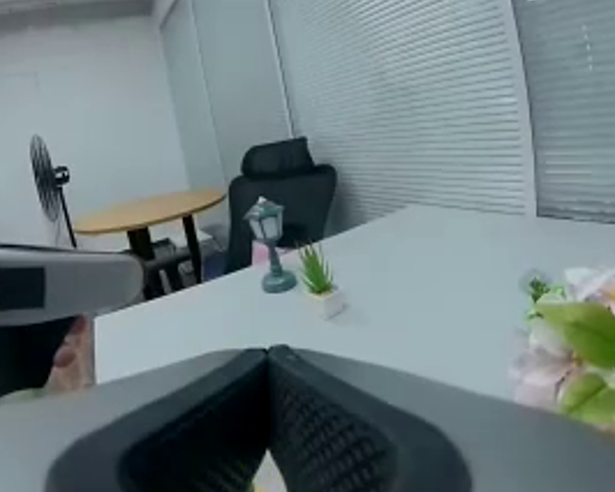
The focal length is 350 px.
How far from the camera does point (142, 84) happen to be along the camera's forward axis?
3055 millimetres

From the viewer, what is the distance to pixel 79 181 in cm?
301.0

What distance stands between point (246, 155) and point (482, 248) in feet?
3.684

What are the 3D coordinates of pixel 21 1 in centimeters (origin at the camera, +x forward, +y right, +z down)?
(202.7, -254.6, -210.6)

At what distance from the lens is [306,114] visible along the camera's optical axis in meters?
1.476

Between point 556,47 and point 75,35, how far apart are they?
3.857 m

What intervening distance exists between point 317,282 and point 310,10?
118.9 centimetres

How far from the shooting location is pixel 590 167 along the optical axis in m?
0.687

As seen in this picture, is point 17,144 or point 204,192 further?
point 17,144

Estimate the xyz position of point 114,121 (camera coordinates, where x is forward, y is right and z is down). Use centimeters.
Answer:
(302.4, -193.1, -120.7)

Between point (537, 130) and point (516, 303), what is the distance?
1.613ft

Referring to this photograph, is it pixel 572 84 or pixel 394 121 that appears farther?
pixel 394 121

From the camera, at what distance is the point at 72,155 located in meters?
2.919

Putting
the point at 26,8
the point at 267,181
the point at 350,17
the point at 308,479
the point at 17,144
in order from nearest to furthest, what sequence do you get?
the point at 308,479
the point at 350,17
the point at 267,181
the point at 26,8
the point at 17,144

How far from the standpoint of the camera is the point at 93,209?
3137mm

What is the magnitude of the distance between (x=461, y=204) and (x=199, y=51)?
219.8 cm

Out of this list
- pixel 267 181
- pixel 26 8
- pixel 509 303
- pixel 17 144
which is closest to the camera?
pixel 509 303

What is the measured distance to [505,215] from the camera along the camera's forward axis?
0.884 metres

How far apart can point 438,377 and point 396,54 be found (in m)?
0.957

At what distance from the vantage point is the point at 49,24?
2.467 meters

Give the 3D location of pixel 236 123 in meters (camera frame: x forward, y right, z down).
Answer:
(2.079, -0.440, -0.768)

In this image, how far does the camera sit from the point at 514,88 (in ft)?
2.468

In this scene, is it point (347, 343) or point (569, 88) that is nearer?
point (347, 343)
